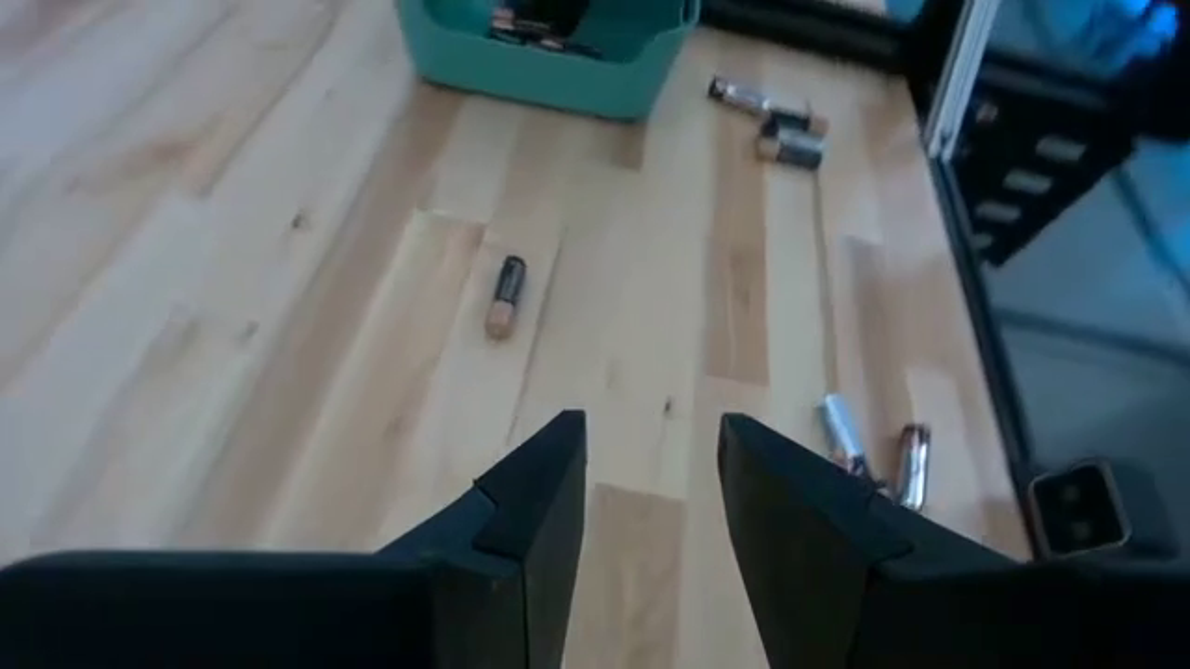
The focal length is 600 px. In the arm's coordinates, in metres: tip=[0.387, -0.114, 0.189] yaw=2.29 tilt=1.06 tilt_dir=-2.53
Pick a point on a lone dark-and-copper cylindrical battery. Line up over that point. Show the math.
Lone dark-and-copper cylindrical battery: at (502, 294)
Where the gripper would land: (544, 663)
Gap right in the picture ≈ -0.037 m
Gap up in the picture ≈ 0.173 m
Picture right, in the arm's axes = (cos(yaw), sin(yaw)) = (cos(2.29), sin(2.29)) = (-0.659, 0.752)
Picture up, in the arm's axes = (-sin(yaw), cos(yaw)) = (-0.752, -0.659)
Move = gap right * picture right + gap up * picture up = -0.037 * (-0.659, 0.752) + 0.173 * (-0.752, -0.659) = (-0.106, -0.142) m
Goal = tip + move = (0.387, -0.114) + (-0.106, -0.142) = (0.281, -0.256) m
Length of the move = sqrt((-0.106)^2 + (-0.142)^2) = 0.177 m
Lined up before the move (within 0.02 m)? 0.177 >= 0.02, so no
